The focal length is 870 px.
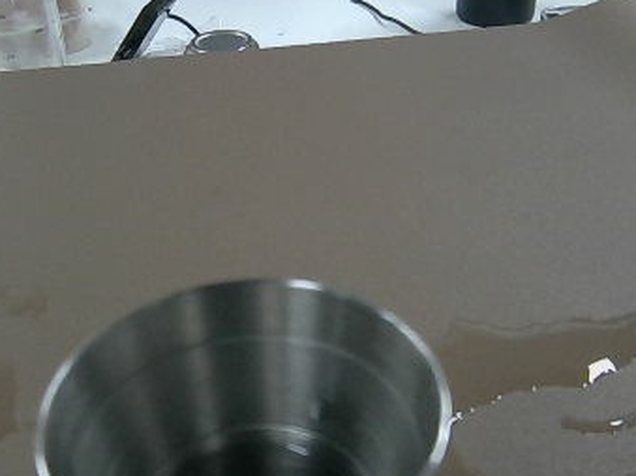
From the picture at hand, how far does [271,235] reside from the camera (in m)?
0.339

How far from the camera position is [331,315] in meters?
0.119

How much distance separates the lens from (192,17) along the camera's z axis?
0.848m

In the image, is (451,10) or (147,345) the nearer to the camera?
(147,345)

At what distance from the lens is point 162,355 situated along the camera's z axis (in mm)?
119

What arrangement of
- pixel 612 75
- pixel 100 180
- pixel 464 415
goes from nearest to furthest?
pixel 464 415
pixel 100 180
pixel 612 75

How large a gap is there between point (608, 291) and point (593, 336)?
0.025 m

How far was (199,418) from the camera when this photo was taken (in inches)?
4.91

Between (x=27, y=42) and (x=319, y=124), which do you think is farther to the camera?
(x=27, y=42)

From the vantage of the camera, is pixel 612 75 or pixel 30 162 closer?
pixel 30 162

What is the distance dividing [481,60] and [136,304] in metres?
0.255

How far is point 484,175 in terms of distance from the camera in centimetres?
37.3

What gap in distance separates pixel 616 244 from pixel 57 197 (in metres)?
0.225

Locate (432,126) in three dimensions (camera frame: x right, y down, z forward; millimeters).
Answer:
(53, -52, 410)

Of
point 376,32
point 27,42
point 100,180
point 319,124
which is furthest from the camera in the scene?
point 376,32

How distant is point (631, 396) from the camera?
263 millimetres

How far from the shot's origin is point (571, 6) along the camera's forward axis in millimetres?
774

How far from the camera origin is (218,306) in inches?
4.73

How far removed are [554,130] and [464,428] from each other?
0.636 feet

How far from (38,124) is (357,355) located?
0.346 metres

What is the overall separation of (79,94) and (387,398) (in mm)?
376

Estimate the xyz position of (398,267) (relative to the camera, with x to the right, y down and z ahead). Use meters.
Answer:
(0.029, 0.011, 0.320)

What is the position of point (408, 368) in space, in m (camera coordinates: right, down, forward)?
(0.011, 0.017, 0.111)
